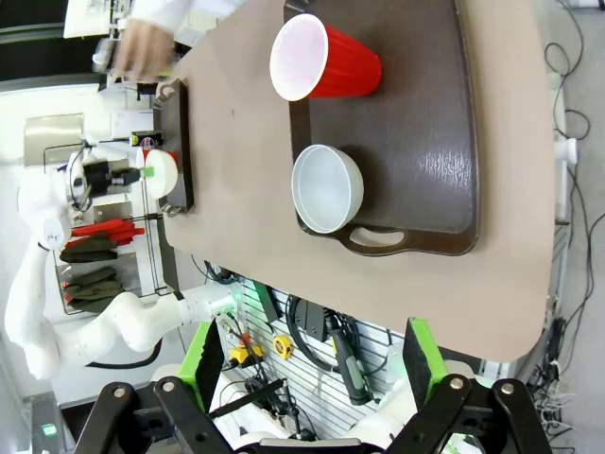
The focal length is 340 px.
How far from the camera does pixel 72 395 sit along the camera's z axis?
135.37 inches

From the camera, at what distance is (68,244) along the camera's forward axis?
3334 mm

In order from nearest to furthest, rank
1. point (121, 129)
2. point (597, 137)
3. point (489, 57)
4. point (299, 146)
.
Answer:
point (489, 57) → point (299, 146) → point (597, 137) → point (121, 129)

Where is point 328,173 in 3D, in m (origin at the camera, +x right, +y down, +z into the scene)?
(0.030, -0.085, 0.475)

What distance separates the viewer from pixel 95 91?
346.7cm

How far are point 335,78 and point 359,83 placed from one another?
0.050 meters

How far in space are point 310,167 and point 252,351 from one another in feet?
2.469

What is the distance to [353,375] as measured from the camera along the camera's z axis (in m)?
0.678

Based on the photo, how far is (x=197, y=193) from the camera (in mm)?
890

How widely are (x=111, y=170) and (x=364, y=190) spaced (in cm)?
59.5

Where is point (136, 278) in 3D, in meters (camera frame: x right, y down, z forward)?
(-2.257, 0.584, 4.136)

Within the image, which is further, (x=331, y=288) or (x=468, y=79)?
(x=331, y=288)

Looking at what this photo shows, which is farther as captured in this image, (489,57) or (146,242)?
(146,242)

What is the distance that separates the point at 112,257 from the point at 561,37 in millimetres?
4508

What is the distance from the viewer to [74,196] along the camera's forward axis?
0.634 m

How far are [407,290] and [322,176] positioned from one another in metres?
0.195

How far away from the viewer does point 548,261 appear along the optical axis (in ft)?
0.904

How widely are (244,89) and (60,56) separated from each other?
4.363 metres

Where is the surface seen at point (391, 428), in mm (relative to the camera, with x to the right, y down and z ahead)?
(127, 293, 450)

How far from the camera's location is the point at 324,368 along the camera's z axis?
2.638 feet

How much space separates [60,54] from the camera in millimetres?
3117

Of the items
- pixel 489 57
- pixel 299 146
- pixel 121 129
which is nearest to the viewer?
pixel 489 57

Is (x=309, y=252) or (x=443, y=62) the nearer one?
(x=443, y=62)
